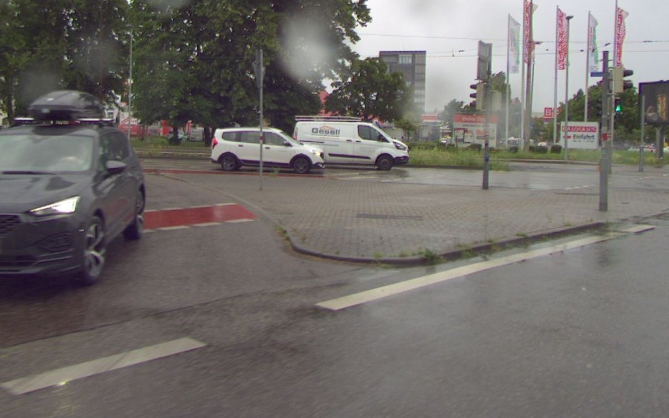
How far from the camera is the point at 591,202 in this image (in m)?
16.6

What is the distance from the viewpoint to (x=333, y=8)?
5241 cm

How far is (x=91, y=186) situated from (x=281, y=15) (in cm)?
4525

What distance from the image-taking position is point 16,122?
24.9ft

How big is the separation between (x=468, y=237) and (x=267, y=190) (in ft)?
26.9

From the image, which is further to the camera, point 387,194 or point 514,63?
point 514,63

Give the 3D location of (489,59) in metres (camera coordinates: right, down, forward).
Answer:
(4.66, -4.44, 20.35)

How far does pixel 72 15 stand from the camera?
2151 inches

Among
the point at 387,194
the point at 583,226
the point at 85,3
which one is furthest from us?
the point at 85,3

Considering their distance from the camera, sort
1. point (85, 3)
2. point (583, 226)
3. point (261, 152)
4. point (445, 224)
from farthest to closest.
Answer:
1. point (85, 3)
2. point (261, 152)
3. point (583, 226)
4. point (445, 224)

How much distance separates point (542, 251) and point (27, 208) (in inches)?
266

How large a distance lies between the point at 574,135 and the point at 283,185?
3955cm

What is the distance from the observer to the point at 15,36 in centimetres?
4981

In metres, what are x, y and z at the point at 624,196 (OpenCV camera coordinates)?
(7.64, -0.41, 18.97)

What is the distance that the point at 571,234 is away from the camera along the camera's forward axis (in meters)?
11.2

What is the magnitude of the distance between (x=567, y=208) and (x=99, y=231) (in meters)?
11.3

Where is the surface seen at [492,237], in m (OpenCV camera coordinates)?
(2.22, 0.36, 9.90)

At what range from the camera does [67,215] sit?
570 cm

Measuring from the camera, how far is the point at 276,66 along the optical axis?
53061 mm

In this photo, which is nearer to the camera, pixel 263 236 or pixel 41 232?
pixel 41 232

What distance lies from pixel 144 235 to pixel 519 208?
8428 mm

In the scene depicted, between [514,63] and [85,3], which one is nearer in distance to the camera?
[85,3]

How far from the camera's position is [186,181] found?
1920 centimetres
